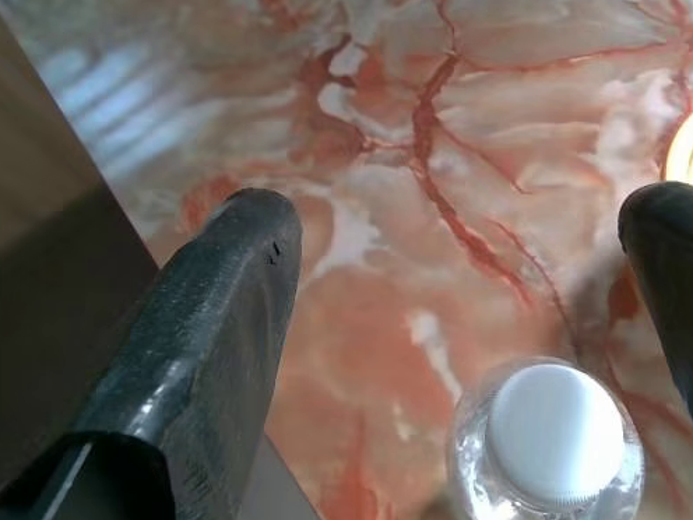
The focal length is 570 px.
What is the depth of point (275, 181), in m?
0.33
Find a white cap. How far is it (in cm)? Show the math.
Location: (555, 422)
Edges: (510, 479), (602, 387)
Size in pixels = √((602 - 510)² + (479 - 387)²) = 130 px
Real size ≈ 2.7 cm
Distance = focal length · real size / size in pixels = 570 · 2.7 / 130 = 11.8 cm
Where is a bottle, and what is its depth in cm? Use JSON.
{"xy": [546, 450], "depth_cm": 11.6}
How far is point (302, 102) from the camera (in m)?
0.36
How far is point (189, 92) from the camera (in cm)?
38.0
